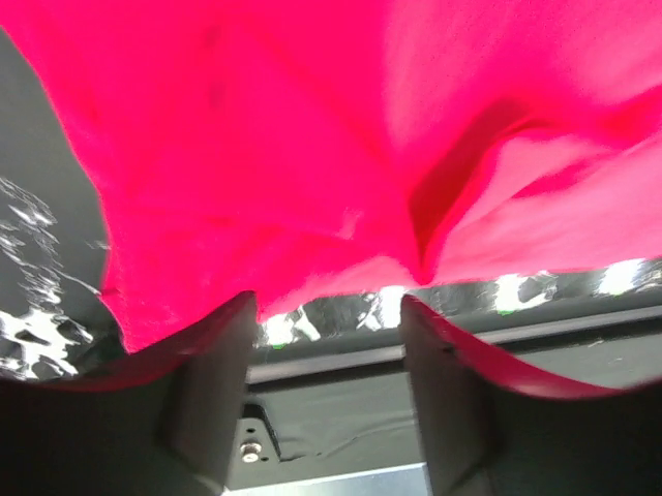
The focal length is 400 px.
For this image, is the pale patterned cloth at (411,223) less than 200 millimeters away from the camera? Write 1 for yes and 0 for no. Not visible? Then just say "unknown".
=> unknown
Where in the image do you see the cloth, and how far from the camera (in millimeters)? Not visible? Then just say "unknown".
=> (309,134), 148 millimeters
